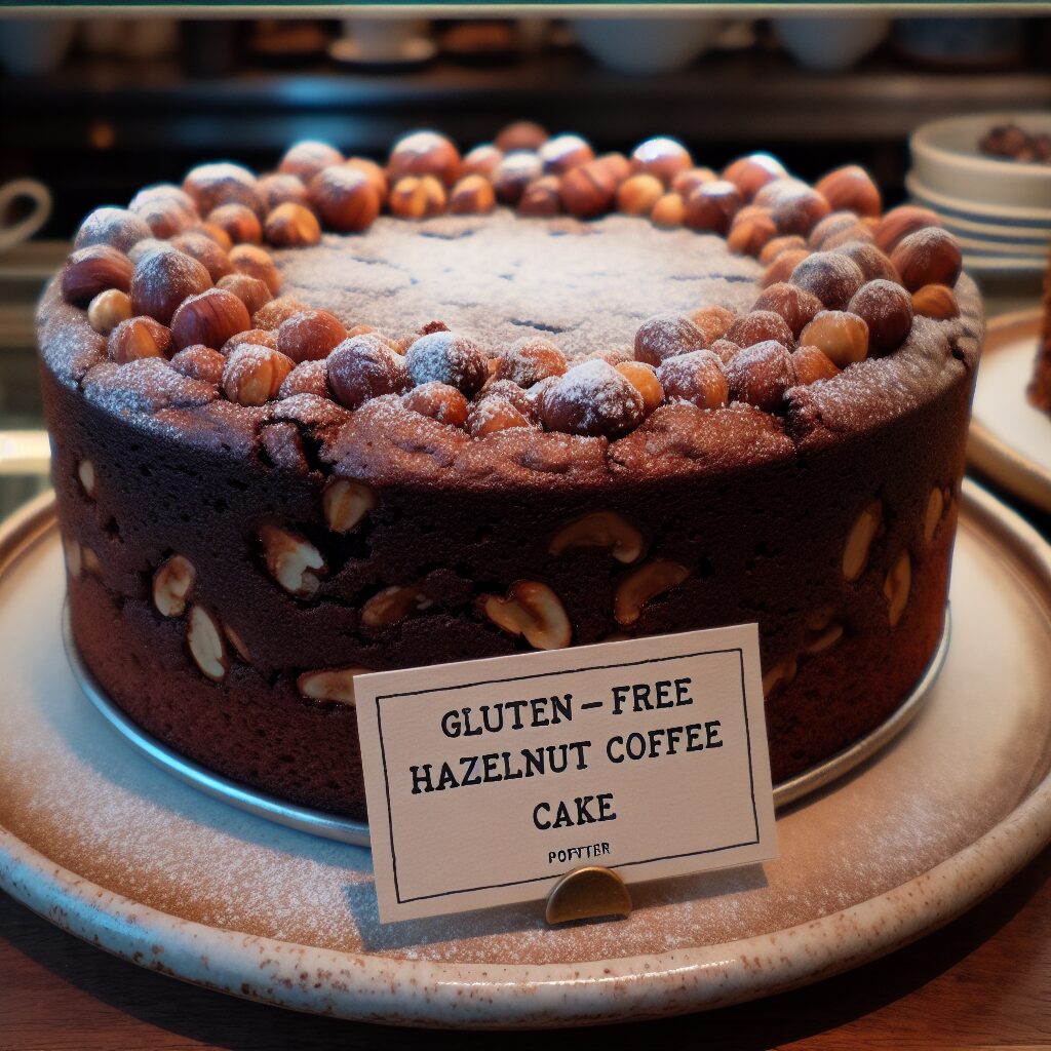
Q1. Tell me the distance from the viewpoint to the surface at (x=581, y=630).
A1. 40.4 centimetres

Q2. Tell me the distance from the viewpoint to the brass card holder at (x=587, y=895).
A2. 39.7 centimetres

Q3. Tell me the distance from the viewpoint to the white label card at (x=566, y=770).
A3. 39.4 centimetres

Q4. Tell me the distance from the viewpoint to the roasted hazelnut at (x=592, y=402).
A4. 39.9 centimetres

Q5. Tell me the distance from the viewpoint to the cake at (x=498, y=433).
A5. 39.7 centimetres

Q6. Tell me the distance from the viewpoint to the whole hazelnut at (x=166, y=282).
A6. 44.4 centimetres

